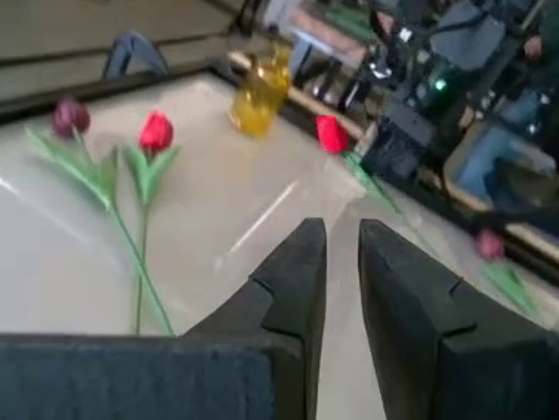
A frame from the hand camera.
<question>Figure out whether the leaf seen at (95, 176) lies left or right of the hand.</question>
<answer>Left</answer>
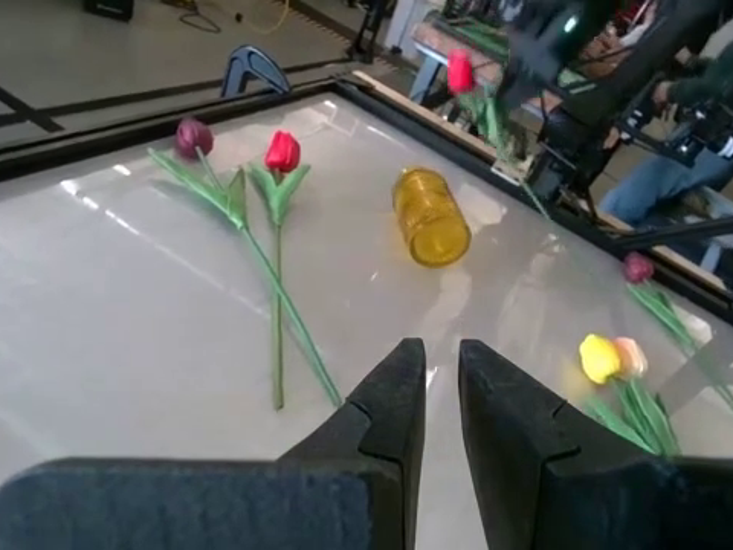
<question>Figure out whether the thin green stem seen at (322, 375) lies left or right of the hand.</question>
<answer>Left</answer>
